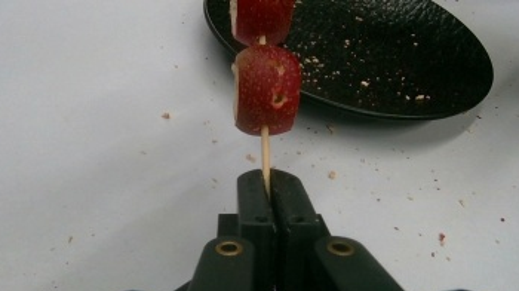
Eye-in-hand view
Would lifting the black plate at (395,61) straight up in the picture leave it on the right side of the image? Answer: yes
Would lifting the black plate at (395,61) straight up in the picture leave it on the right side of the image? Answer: yes
